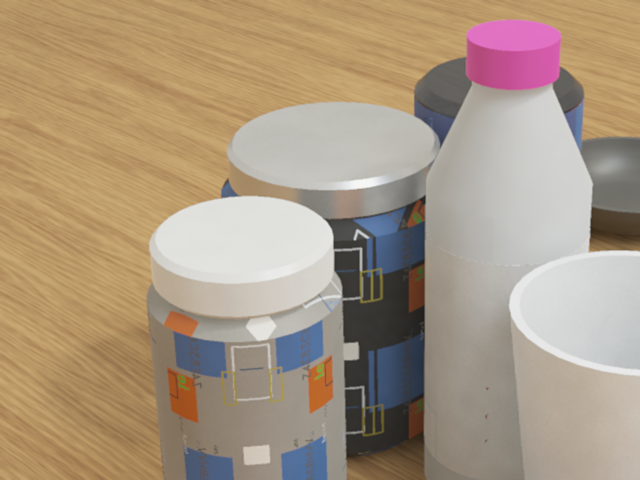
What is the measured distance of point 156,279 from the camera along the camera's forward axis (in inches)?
16.88

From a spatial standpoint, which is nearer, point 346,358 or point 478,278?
point 478,278

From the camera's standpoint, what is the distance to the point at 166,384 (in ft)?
1.437

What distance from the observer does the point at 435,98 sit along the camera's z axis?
1.804 ft

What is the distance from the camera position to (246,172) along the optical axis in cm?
51.0

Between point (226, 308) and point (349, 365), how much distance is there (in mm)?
119

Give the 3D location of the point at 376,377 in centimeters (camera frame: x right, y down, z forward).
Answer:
(2.1, 5.0, 52.9)

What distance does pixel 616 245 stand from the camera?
2.293 feet

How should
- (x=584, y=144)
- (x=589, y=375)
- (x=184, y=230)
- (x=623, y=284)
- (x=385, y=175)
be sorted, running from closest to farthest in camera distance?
(x=589, y=375) < (x=184, y=230) < (x=623, y=284) < (x=385, y=175) < (x=584, y=144)

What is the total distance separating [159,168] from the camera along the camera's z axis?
79.5 centimetres

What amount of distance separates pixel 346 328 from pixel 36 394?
15.2cm

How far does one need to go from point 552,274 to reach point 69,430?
0.707ft

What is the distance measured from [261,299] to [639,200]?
367 mm

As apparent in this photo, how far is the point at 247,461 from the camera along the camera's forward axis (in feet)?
1.432

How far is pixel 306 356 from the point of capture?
427 mm

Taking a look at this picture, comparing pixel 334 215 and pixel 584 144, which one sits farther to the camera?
pixel 584 144

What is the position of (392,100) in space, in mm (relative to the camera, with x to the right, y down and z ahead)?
(44, -84, 875)

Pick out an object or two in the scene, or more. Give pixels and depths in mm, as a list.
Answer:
- bottle (491, 241): 467 mm
